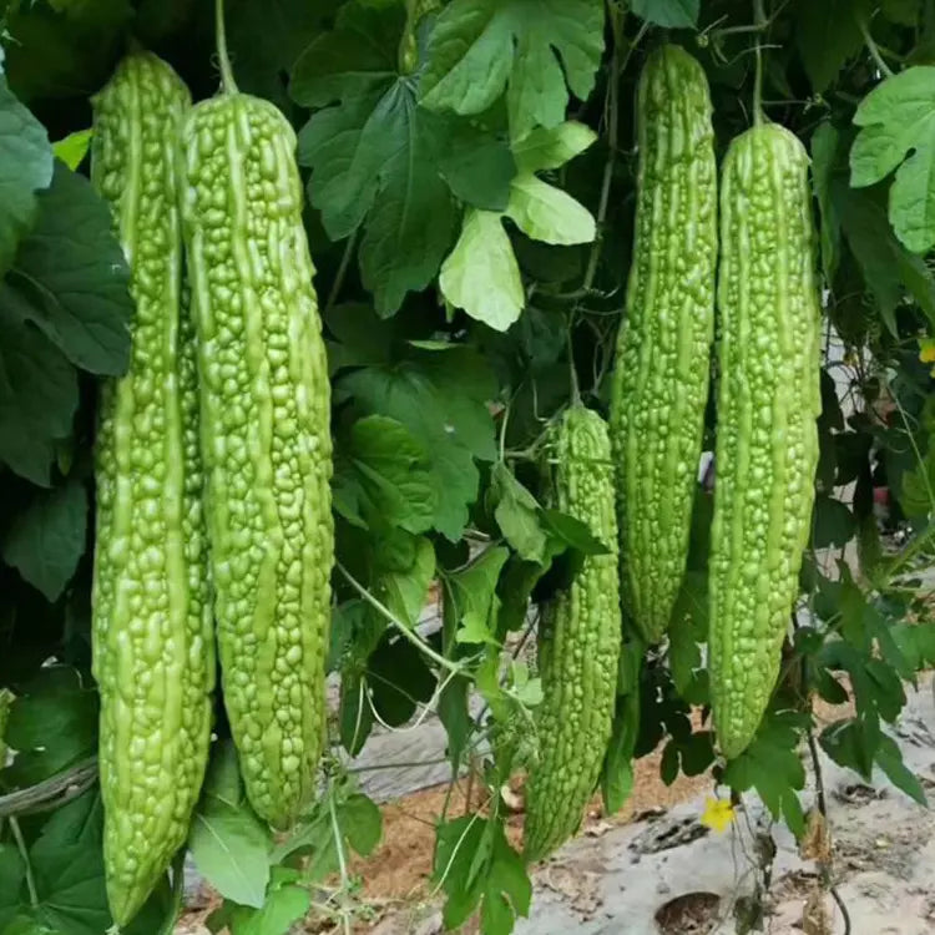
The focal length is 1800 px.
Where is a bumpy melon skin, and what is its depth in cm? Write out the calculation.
Position in the image: (261, 438)
Edges: (241, 94), (286, 822)
Size in the image = sqrt((286 - 241)^2 + (822 - 94)^2) = 729 px
Real size: about 29.2 cm
Distance = focal length * real size / size in the image = 1800 * 29.2 / 729 = 72.1 cm
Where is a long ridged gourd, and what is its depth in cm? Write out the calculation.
Position in the image: (147, 508)
Edges: (135, 913), (141, 52)
Size in the image = sqrt((141 - 135)^2 + (913 - 52)^2) = 861 px
Real size: about 34.6 cm
Distance = focal length * real size / size in the image = 1800 * 34.6 / 861 = 72.3 cm
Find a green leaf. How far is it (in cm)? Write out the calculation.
Position in the image: (438, 419)
Edges: (408, 359), (475, 496)
Size in the image = sqrt((475 - 408)^2 + (496 - 359)^2) = 153 px
Real size: about 7.1 cm
Distance = focal length * real size / size in the image = 1800 * 7.1 / 153 = 83.5 cm
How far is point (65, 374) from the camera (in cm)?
71.9
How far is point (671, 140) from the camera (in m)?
0.885
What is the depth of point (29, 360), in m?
0.719
